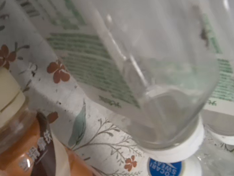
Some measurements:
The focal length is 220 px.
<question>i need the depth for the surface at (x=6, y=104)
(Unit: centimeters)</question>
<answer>8.8</answer>
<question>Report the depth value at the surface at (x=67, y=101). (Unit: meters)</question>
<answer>0.144</answer>
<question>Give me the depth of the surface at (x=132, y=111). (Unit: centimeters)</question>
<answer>10.9</answer>
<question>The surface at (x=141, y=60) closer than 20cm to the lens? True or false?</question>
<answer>true</answer>
